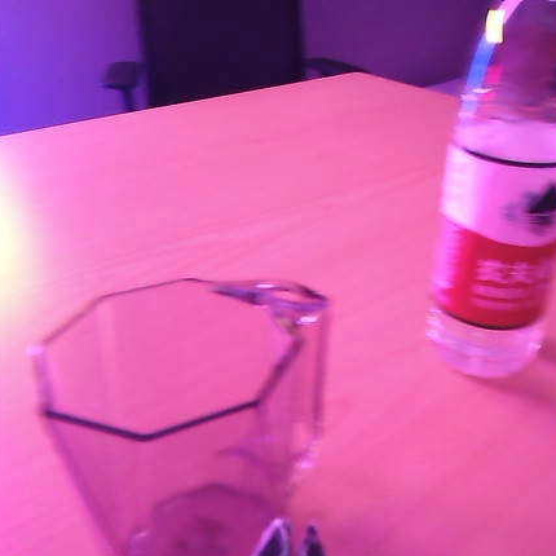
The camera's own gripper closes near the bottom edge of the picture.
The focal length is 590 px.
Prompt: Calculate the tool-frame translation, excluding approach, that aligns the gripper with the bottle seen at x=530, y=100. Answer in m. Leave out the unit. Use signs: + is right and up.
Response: [0.082, 0.037]

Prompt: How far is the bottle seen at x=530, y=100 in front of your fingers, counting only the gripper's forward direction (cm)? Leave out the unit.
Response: 19.7

